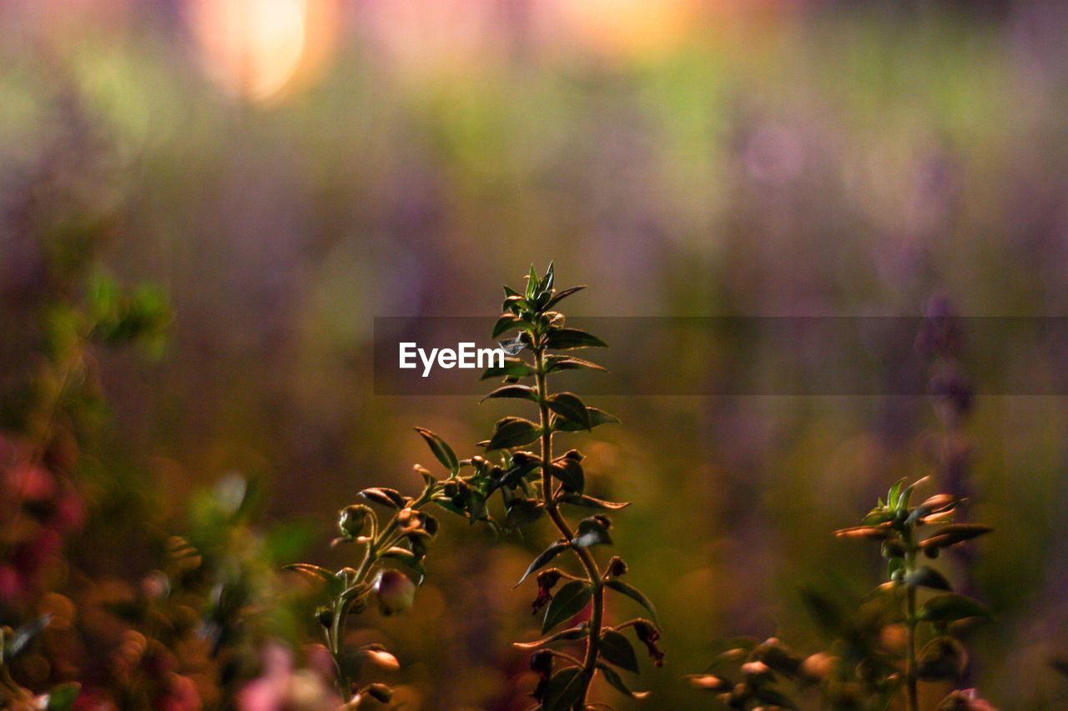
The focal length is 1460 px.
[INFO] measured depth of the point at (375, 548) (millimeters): 383
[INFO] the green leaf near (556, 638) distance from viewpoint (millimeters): 371
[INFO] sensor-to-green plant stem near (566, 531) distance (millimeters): 369
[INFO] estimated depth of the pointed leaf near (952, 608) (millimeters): 356
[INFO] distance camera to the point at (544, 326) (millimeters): 376
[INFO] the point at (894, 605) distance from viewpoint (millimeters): 370
